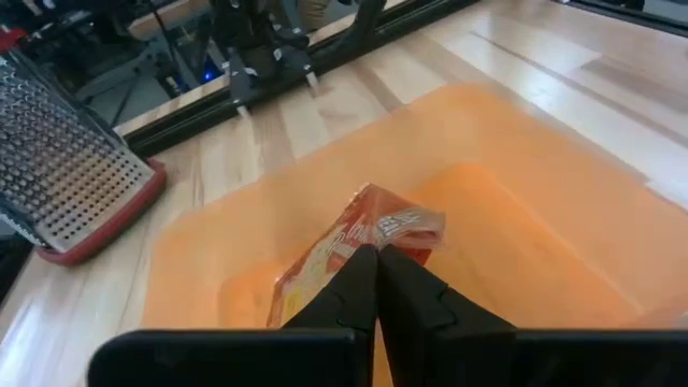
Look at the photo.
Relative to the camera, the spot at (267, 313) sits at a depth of twenty-five centimetres.
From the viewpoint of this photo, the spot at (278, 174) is twenty-six centimetres away.
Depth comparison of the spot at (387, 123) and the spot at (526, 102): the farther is the spot at (526, 102).
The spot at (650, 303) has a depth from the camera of eighteen centimetres.
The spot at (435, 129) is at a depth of twenty-seven centimetres.
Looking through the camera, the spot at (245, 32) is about forty-five centimetres away.
